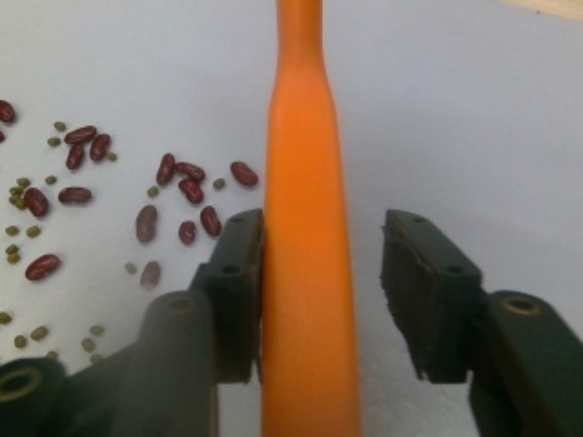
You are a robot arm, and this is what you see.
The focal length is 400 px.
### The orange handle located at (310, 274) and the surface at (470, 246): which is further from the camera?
surface at (470, 246)

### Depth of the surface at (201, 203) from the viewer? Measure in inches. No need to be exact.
7

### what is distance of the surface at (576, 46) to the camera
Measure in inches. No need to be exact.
9

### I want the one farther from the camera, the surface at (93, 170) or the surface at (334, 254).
surface at (93, 170)

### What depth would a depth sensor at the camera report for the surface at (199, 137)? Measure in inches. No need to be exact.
8

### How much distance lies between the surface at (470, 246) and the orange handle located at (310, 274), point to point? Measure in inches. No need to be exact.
5

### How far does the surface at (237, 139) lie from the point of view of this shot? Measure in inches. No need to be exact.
8

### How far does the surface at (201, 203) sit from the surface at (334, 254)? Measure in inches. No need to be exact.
4

